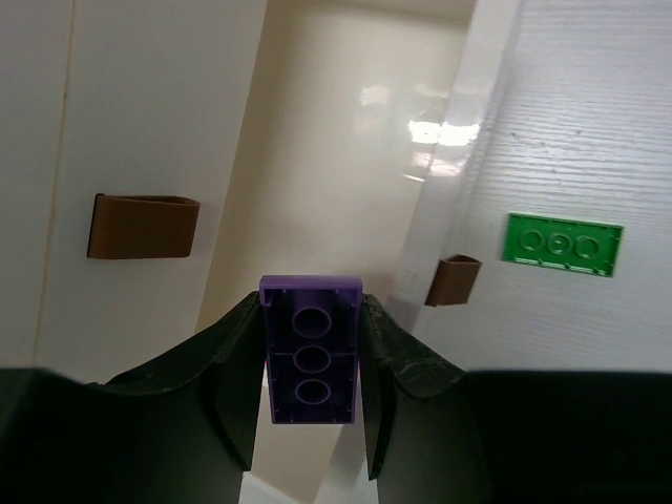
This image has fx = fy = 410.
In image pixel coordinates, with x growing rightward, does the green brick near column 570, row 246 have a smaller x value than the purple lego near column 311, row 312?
No.
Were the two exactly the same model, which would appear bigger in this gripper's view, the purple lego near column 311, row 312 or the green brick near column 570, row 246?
The purple lego.
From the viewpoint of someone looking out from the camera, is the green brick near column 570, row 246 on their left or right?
Right.
